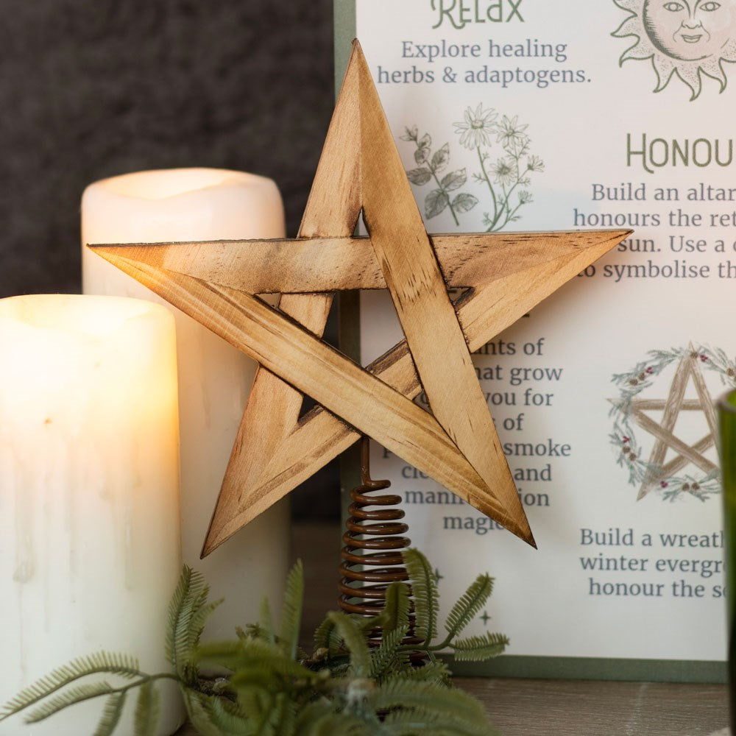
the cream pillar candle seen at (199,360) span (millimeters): 161
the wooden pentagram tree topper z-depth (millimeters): 493
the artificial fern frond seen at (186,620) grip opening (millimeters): 11
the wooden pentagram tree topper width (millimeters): 170
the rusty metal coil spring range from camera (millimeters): 499
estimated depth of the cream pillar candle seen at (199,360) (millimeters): 515
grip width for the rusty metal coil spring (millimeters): 23
